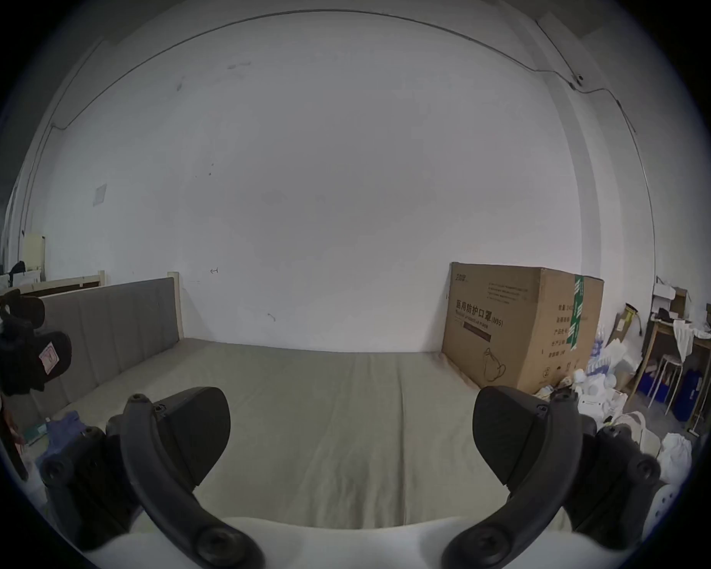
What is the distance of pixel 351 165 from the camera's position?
98.5 cm

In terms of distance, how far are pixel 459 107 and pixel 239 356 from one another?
1.86 meters

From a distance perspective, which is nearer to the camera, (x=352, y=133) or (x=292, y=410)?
(x=292, y=410)

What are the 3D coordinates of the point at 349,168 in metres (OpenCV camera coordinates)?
(-0.029, -0.577, 0.985)

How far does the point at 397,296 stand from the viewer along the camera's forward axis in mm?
1079

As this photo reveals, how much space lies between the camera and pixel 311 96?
0.92 metres

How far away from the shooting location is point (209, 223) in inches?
38.04

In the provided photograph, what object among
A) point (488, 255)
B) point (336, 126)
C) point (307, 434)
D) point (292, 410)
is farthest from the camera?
point (488, 255)

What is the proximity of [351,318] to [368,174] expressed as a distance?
28.41 inches

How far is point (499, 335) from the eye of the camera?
2.201 ft

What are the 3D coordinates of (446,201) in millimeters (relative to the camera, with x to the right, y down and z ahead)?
(476, -432, 1033)

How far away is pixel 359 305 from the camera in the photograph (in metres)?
1.07

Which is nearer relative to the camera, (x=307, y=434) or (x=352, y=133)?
(x=307, y=434)

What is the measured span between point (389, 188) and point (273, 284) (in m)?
0.75

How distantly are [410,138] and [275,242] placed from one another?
89.7 centimetres

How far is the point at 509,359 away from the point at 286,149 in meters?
1.34

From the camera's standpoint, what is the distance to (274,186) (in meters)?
0.97

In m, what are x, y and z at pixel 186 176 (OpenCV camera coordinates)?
(-0.983, -0.636, 0.917)

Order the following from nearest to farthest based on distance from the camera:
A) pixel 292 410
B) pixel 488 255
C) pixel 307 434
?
1. pixel 307 434
2. pixel 292 410
3. pixel 488 255

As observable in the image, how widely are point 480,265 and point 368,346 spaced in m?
0.67

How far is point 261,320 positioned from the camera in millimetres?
1043

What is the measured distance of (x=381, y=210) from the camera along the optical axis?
1023mm

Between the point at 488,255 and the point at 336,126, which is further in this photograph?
the point at 488,255
